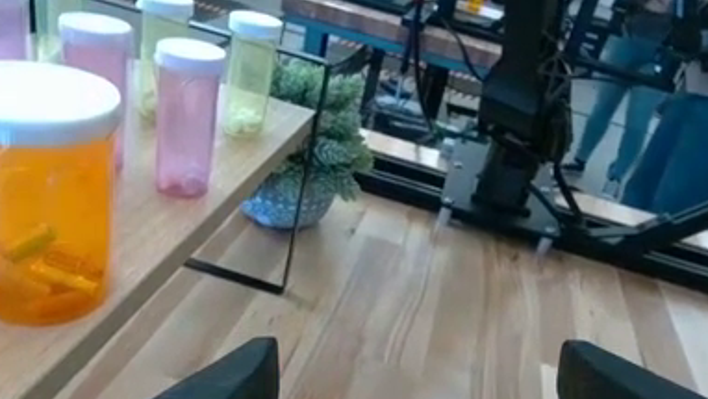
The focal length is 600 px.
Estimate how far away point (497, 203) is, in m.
0.640
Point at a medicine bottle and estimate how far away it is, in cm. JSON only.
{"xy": [28, 114], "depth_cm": 14.7}
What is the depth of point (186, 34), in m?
0.313
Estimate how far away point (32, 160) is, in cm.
15.0
